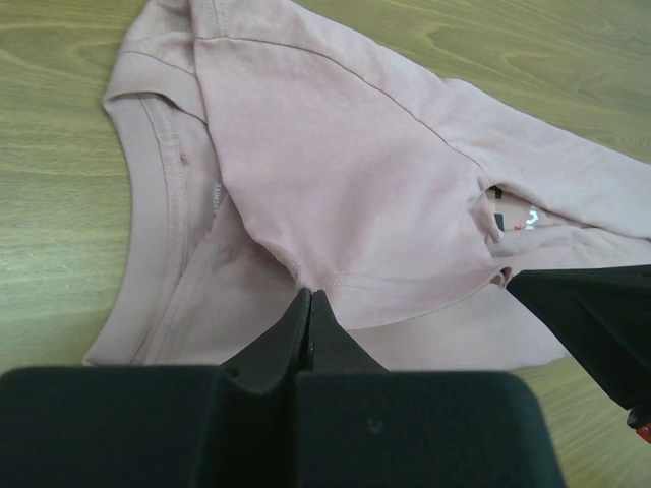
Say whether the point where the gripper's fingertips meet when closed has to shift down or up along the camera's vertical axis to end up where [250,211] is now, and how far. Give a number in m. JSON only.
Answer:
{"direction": "up", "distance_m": 0.039}

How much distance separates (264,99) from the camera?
248 mm

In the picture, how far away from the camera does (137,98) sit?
209mm

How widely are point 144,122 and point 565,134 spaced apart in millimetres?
410

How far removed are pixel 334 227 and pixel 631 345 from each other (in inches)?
6.37

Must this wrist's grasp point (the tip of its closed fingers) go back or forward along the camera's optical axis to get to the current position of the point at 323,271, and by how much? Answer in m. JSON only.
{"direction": "forward", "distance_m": 0.073}

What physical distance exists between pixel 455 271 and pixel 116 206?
20.1 cm

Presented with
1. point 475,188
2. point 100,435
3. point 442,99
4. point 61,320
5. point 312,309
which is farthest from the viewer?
point 442,99

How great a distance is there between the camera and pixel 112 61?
210 mm

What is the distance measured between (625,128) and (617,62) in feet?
0.317

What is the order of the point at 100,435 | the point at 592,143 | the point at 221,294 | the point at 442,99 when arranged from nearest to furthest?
the point at 100,435 → the point at 221,294 → the point at 442,99 → the point at 592,143

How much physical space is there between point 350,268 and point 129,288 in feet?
0.379

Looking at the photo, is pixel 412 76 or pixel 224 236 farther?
pixel 412 76

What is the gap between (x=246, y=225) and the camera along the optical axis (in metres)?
0.216

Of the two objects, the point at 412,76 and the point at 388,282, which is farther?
the point at 412,76

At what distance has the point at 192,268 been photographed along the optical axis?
213 mm

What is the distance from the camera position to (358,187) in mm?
258

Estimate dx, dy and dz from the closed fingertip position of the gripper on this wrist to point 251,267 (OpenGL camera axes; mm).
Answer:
(-37, 8, -78)

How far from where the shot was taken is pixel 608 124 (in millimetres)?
491

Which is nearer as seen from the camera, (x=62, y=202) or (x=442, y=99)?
(x=62, y=202)

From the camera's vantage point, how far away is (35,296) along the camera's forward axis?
0.179m

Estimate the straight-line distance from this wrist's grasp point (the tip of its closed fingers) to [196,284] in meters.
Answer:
0.089

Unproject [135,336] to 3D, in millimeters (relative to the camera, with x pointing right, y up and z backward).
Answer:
(-96, -43, -197)

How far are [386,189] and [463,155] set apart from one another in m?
0.089

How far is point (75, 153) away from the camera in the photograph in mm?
195

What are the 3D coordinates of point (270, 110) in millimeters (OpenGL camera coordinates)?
(-36, 87, -248)

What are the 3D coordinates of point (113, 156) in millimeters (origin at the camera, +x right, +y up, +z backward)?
(-111, 48, -204)
